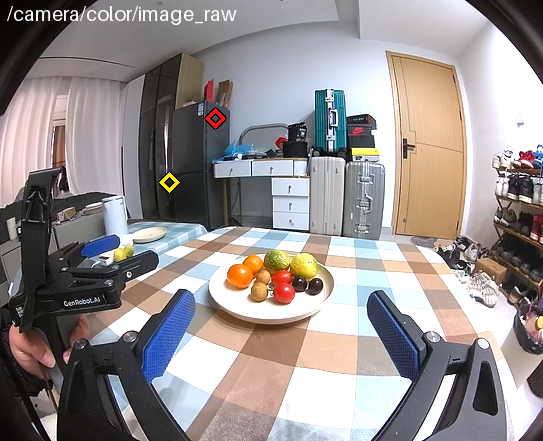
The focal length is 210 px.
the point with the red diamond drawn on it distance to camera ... 1.91 meters
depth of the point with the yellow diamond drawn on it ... 2.18 meters
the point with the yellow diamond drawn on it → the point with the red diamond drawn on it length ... 0.92 meters
